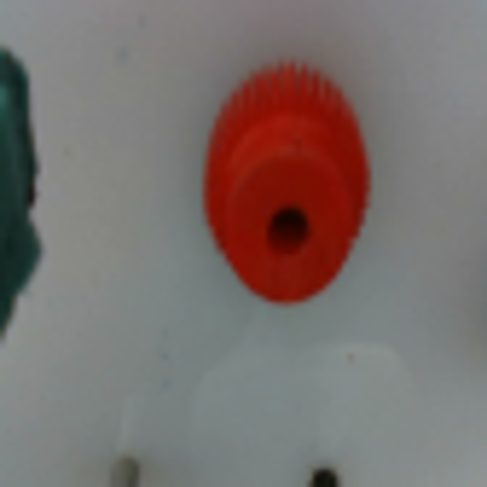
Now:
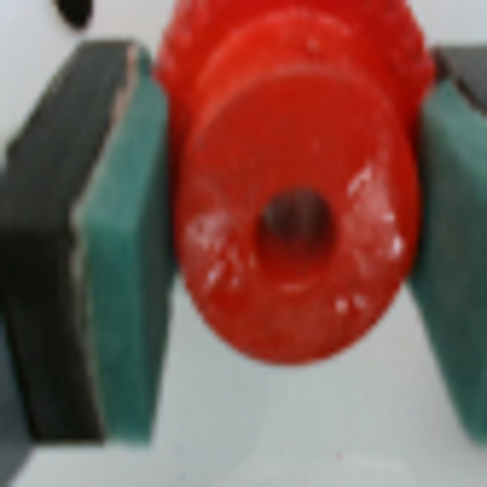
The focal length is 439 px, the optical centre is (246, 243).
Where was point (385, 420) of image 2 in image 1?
out of view
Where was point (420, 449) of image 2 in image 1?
out of view
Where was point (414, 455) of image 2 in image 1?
out of view
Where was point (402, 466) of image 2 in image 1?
out of view
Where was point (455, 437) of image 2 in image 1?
out of view
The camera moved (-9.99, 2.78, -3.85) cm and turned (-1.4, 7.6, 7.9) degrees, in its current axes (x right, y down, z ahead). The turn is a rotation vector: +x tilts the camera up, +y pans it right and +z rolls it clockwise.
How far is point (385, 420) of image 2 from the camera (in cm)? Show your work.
In image 1: out of view, so can't triangulate
Depth ≈ 32.2 cm
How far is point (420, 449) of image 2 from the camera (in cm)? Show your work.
In image 1: out of view, so can't triangulate
Depth ≈ 33.5 cm
